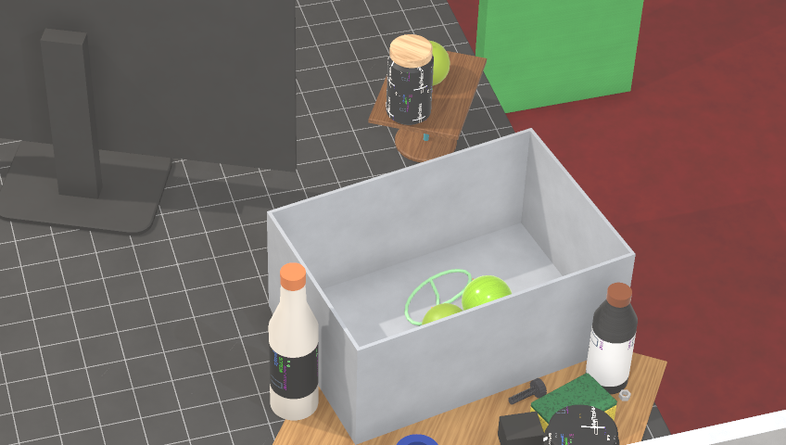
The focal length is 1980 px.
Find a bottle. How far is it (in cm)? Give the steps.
Location: (613, 339)
Opposite edges: (590, 335), (634, 341)
Apparent size = √((634 − 590)² + (341 − 335)²) = 44 px
Physical size ≈ 5.4 cm
Depth = focal length × physical size ÷ apparent size = 1980 × 5.4 ÷ 44 = 243.0 cm
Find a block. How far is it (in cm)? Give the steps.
Location: (520, 429)
Opposite edges: (498, 428), (541, 428)
Apparent size = 541 − 498 = 43 px
Physical size ≈ 5.3 cm
Depth = focal length × physical size ÷ apparent size = 1980 × 5.3 ÷ 43 = 244.0 cm
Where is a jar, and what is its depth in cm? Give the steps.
Location: (410, 80)
Opposite edges: (408, 124), (411, 34)
Apparent size = √((411 − 408)² + (124 − 34)²) = 90 px
Physical size ≈ 12.4 cm
Depth = focal length × physical size ÷ apparent size = 1980 × 12.4 ÷ 90 = 272.8 cm
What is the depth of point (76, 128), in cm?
262.6
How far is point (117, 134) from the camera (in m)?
2.660
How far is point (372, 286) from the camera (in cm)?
261.2
